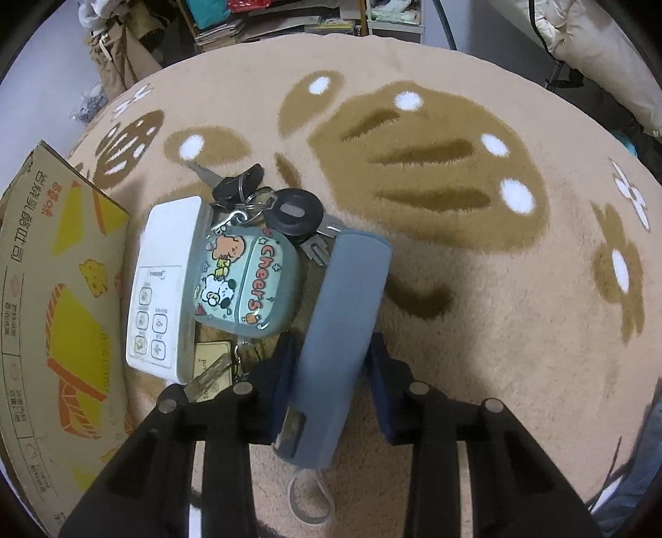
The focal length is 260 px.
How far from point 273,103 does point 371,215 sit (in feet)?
0.448

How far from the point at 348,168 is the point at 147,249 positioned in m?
0.137

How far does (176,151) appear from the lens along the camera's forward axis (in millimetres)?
171

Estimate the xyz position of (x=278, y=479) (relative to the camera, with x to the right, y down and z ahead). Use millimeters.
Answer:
(-27, 107, 100)

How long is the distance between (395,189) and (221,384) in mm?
145

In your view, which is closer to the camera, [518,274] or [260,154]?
[518,274]

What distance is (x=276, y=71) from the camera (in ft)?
0.639

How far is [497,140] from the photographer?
0.139m

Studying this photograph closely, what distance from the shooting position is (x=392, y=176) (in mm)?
140

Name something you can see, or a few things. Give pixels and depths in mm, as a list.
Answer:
- grey-blue case [346, 327]: 100 mm
- carpet [476, 290]: 114 mm
- white remote [161, 286]: 121 mm
- cartoon pouch [244, 282]: 110 mm

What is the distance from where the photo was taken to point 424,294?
0.119 metres

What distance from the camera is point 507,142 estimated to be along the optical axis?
0.138 metres

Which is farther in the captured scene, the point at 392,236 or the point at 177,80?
the point at 177,80

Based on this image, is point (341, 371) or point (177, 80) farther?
point (177, 80)

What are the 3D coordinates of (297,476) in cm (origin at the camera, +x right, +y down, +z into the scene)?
(-1.7, 10.3, 9.9)

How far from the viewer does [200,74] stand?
0.733 ft

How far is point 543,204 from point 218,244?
201mm

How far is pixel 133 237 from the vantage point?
0.497 ft
